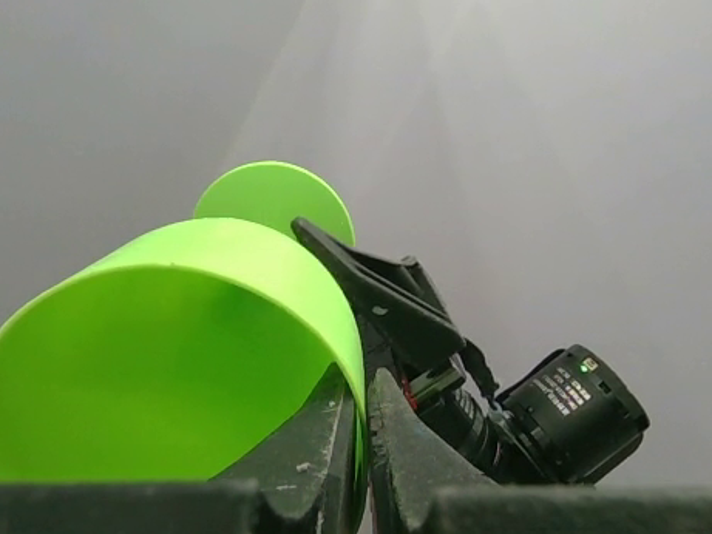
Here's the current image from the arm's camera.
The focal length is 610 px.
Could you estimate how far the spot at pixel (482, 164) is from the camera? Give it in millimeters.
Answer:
811mm
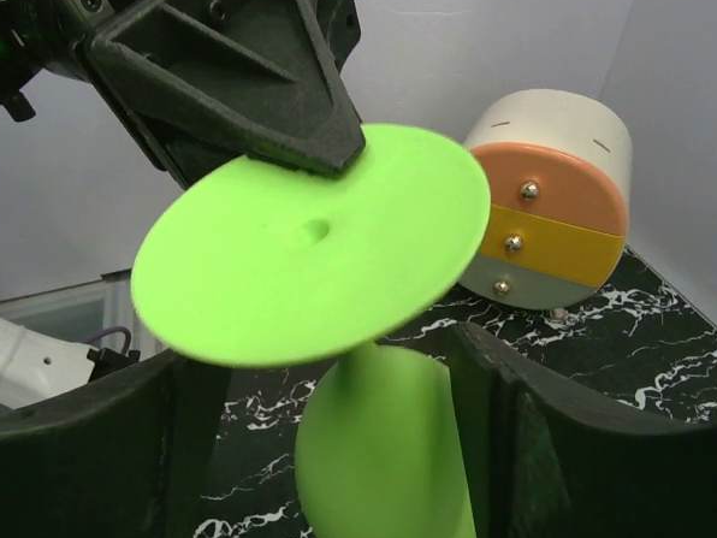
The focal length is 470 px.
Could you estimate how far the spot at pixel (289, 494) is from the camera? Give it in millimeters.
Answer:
492mm
